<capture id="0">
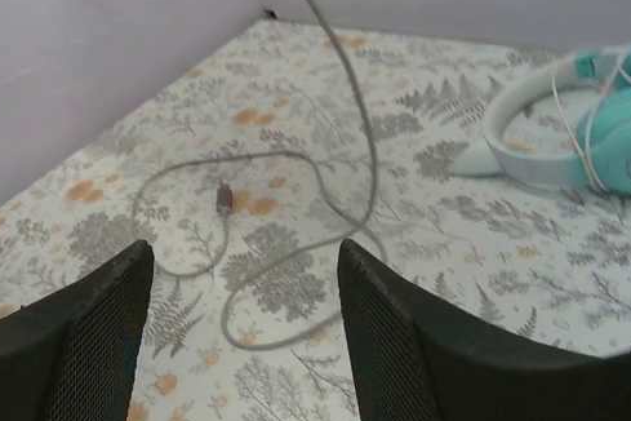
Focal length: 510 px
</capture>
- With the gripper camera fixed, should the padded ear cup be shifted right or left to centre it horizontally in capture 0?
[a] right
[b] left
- [b] left
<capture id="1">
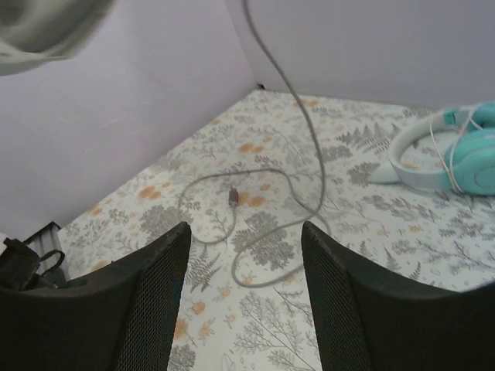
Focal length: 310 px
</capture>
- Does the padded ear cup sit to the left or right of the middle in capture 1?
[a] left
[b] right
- [b] right
